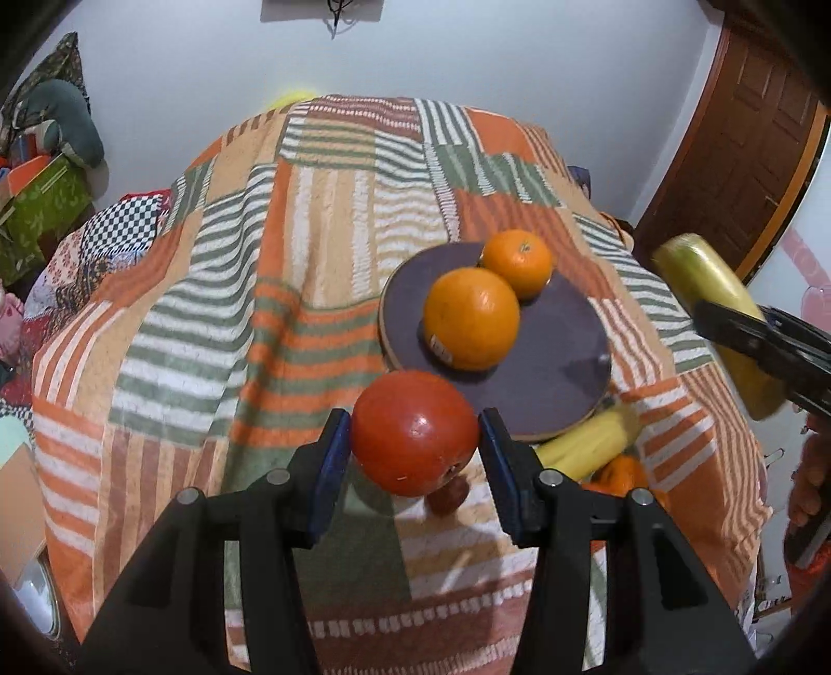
> Wider than 26 mm? I mean the round red tomato-like fruit @ (414, 427). Write 1 for yes and 0 for no.
1
> If I'm looking through this camera, how far away is the striped patchwork bedspread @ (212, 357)? (Unit: mm) Roughly is fine.
194
> Which is further into the scene, the dark round plate or the round red tomato-like fruit @ (414, 427)?
dark round plate
